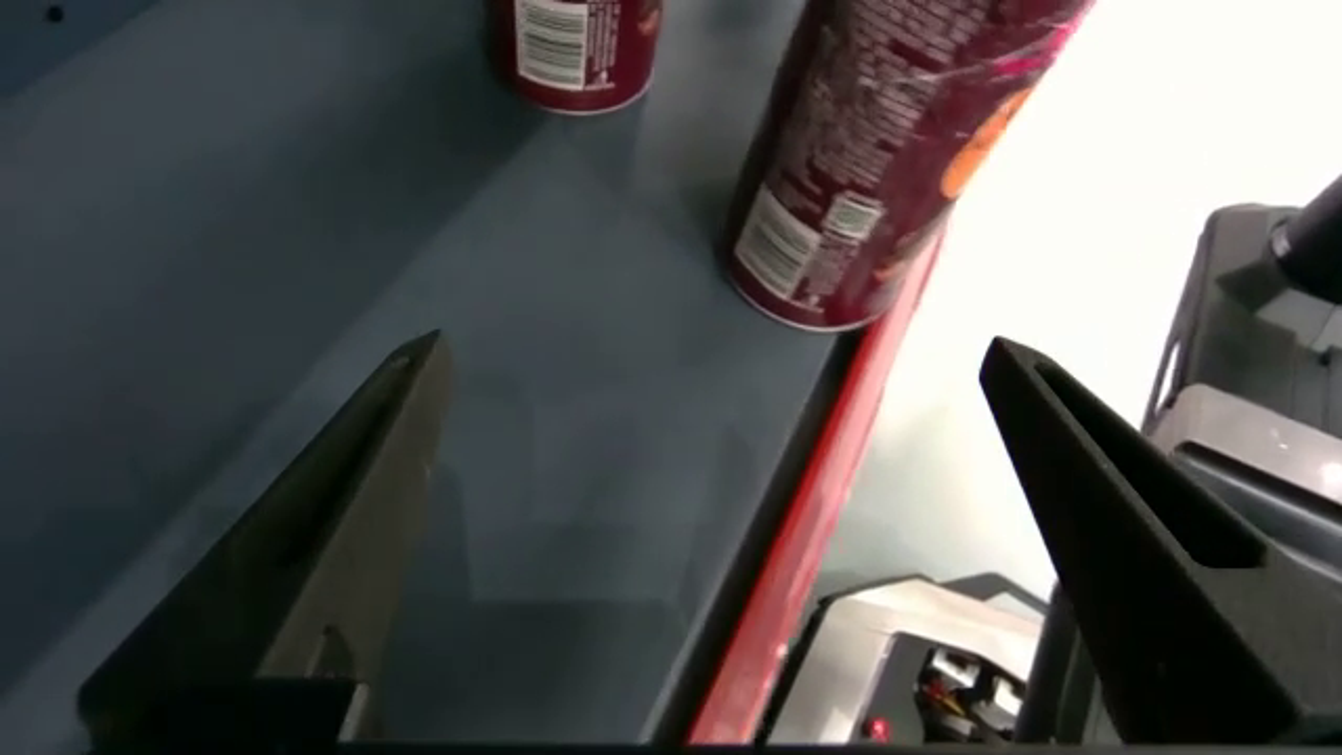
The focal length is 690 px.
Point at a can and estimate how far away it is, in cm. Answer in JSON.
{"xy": [911, 74], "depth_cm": 15.4}
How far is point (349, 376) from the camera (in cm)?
20.7
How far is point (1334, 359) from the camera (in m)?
0.456
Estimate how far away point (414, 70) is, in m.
0.268
